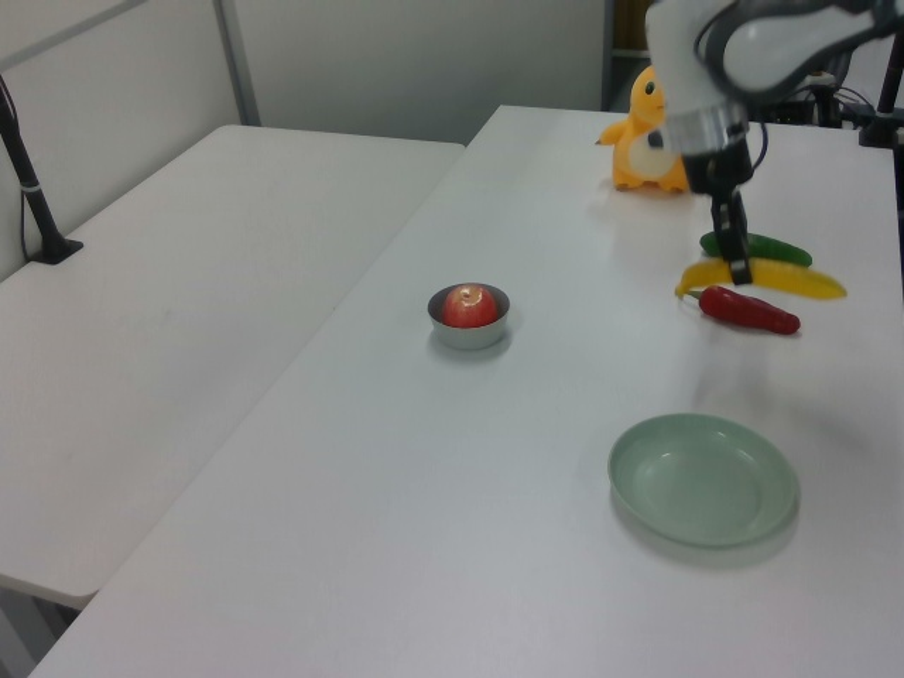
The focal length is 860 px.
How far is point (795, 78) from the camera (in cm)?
83.5
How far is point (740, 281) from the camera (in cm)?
105.3
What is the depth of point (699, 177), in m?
1.002
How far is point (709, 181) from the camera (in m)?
0.998
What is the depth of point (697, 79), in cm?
94.6
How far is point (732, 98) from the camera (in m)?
0.878
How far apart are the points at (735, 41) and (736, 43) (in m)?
0.002
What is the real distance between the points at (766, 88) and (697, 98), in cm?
12.0
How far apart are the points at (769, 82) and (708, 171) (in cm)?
16.7
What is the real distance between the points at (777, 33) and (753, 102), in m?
0.074
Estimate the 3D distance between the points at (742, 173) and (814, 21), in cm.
21.6
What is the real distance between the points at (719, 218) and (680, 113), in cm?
13.1
